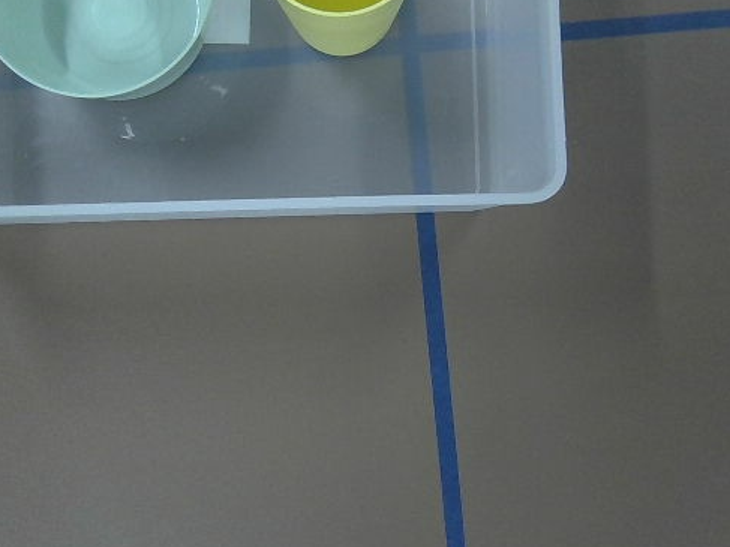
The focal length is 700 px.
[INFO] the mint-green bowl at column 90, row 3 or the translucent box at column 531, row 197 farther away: the mint-green bowl
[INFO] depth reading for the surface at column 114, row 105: 15.0 in
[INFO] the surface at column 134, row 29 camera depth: 15.0 in
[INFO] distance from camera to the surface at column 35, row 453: 14.7 in
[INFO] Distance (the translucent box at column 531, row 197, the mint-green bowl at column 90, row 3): 10.4 in
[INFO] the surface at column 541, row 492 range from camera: 14.9 in
